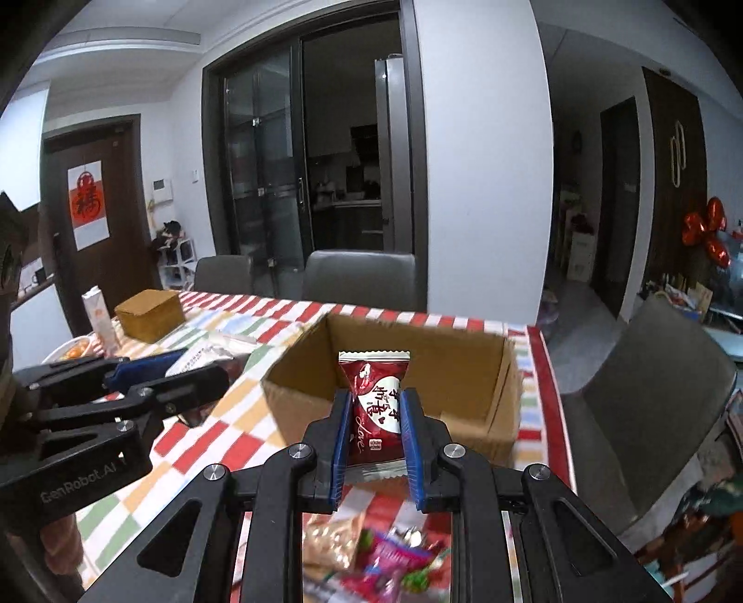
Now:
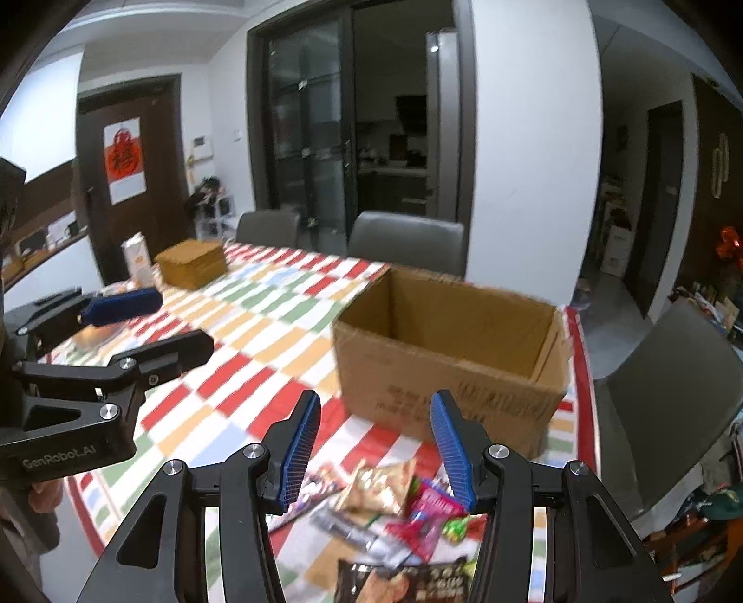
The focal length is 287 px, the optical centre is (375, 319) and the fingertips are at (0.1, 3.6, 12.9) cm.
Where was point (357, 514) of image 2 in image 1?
[312, 569]
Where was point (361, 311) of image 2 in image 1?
[291, 367]
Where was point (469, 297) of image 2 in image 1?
[411, 338]
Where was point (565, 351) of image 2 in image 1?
[518, 384]
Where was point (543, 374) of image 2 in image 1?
[498, 414]
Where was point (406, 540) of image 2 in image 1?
[362, 594]
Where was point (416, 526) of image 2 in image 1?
[371, 581]
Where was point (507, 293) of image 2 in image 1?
[452, 330]
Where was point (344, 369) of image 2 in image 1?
[282, 426]
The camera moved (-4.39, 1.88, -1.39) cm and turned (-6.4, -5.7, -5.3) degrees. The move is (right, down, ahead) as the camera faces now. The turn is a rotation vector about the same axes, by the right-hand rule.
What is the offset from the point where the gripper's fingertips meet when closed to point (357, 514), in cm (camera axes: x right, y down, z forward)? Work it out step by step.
Match in image 1: (312, 569)
Lens distortion: too large to triangulate
Depth ≈ 24.9 cm
Right of the camera ≈ -1.9 cm
Down from the camera ≈ 20.4 cm
Offset = (right, down, depth) - fingertips = (-1.9, 20.4, 24.9) - (0.1, 3.6, 12.9) = (-2.0, 16.8, 12.0) cm
Would the fingertips close on that exact spot? no
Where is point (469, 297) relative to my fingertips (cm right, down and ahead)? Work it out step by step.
Match in image 1: (411, 338)
Lens distortion: too large to triangulate
Depth ≈ 34.9 cm
Right of the camera ≈ 11.8 cm
Down from the camera ≈ -2.8 cm
Offset = (right, down, depth) - fingertips = (11.8, -2.8, 34.9) - (0.1, 3.6, 12.9) = (11.7, -6.4, 22.0) cm
Would the fingertips close on that exact spot? no
